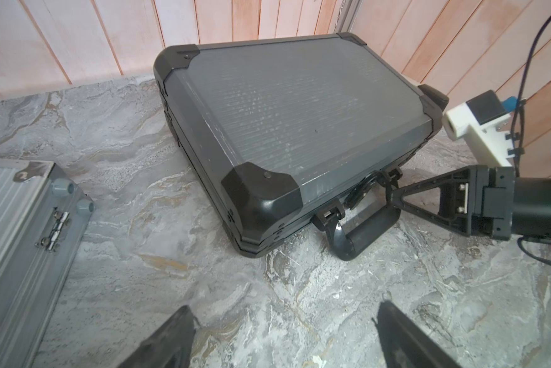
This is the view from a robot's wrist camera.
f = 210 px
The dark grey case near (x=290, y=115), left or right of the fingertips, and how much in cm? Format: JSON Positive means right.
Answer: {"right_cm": 0.4}
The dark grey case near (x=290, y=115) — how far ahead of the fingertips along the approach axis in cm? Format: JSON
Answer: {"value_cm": 15.2}
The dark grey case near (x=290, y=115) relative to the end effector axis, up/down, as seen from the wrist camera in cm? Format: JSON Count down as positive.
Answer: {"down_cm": -5.8}
